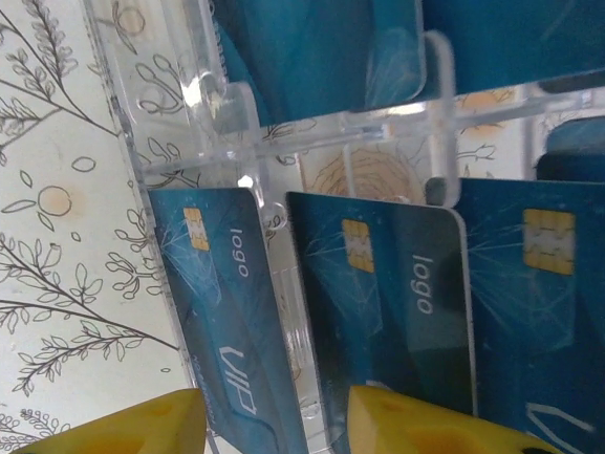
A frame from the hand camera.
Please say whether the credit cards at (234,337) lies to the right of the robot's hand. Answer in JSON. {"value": false}
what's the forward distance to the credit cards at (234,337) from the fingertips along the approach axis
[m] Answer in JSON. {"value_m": 0.019}
